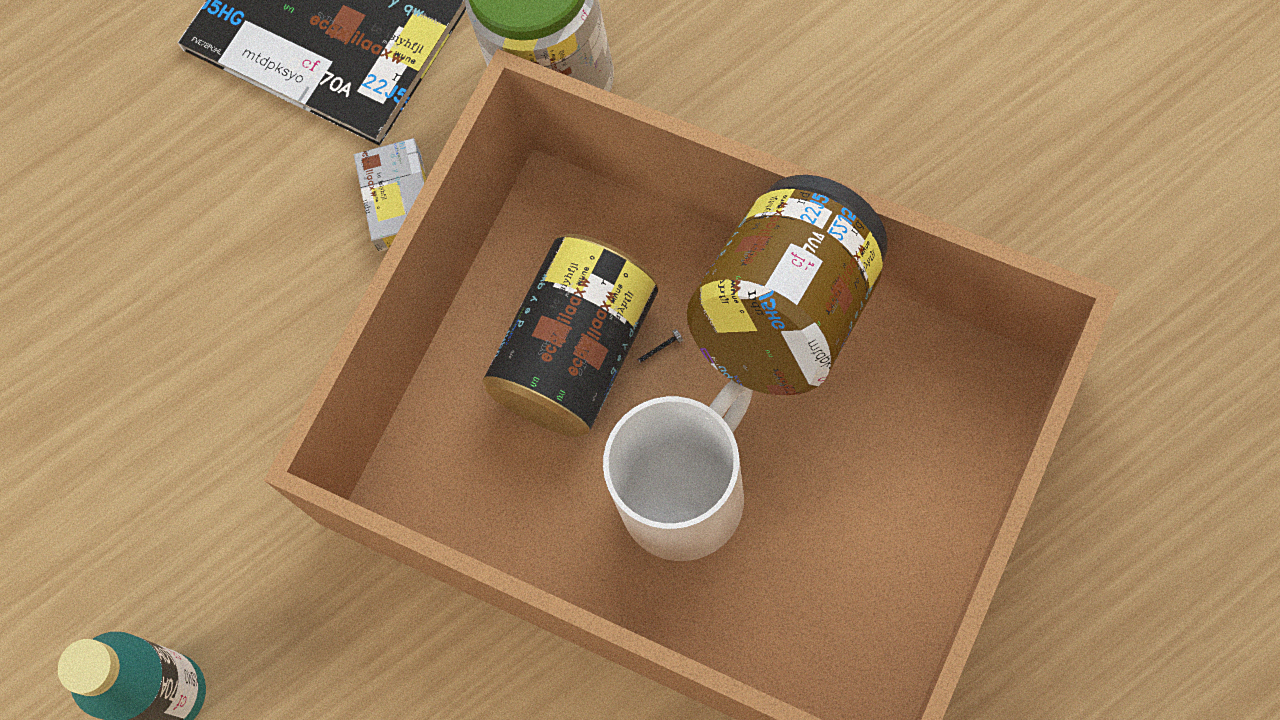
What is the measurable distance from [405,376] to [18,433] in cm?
26.6

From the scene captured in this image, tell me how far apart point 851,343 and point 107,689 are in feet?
1.627

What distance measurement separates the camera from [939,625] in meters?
1.003

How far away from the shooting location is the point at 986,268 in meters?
0.966

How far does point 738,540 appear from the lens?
1030 millimetres

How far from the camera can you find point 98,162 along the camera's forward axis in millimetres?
1156

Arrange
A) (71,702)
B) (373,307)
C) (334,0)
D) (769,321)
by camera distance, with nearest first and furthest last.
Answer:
(769,321) → (373,307) → (71,702) → (334,0)

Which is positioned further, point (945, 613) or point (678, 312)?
point (678, 312)

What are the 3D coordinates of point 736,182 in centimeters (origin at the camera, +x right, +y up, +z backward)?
(6.0, 10.9, -101.7)

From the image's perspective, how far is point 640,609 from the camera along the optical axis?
3.353 ft

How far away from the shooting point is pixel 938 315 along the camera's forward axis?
1063mm

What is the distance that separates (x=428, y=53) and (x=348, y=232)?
0.138m

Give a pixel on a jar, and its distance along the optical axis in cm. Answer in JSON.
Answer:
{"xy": [789, 285], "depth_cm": 90.2}

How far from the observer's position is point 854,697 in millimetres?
994

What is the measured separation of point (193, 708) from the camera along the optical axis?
101.8cm

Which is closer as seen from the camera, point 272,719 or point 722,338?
point 722,338

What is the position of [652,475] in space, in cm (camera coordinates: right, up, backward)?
(0.8, -7.3, -104.3)

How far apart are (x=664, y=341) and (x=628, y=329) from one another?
4.9cm

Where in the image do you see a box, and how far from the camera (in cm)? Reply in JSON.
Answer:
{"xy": [389, 187], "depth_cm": 110.6}
